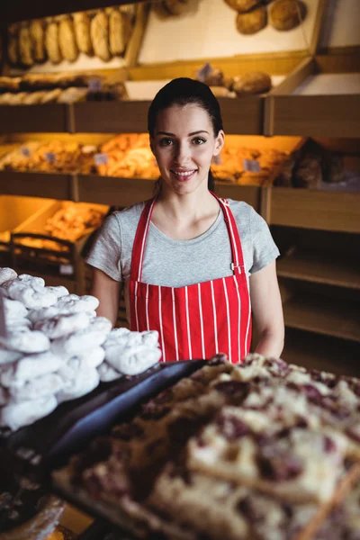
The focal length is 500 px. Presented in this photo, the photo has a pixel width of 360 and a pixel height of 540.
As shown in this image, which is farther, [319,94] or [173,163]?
[319,94]

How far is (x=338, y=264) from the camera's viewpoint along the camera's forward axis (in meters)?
3.30

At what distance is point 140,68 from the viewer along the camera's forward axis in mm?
4180

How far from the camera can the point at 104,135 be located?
4324mm

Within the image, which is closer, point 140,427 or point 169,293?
point 140,427

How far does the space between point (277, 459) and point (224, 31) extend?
3.79 metres

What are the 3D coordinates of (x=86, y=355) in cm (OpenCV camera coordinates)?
(-18, 17, 99)

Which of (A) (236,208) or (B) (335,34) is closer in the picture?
(A) (236,208)

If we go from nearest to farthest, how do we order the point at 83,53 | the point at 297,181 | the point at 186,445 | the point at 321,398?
1. the point at 186,445
2. the point at 321,398
3. the point at 297,181
4. the point at 83,53

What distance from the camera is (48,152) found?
414 centimetres

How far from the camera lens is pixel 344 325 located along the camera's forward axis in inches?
123

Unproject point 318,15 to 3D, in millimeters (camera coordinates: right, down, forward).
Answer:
(924, -1700, 3365)

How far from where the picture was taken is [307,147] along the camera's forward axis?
327 centimetres

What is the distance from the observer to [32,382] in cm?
92

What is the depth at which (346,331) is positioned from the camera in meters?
3.06

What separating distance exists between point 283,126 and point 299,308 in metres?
1.19

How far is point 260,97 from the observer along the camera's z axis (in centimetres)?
298

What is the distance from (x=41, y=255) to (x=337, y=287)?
2.29 metres

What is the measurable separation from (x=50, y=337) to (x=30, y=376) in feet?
0.33

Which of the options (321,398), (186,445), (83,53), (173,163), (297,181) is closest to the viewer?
(186,445)

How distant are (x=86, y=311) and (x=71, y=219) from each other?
10.2 ft

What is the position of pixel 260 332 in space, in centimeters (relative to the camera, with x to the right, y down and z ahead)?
(29, 22, 181)

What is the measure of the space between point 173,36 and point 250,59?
760 mm
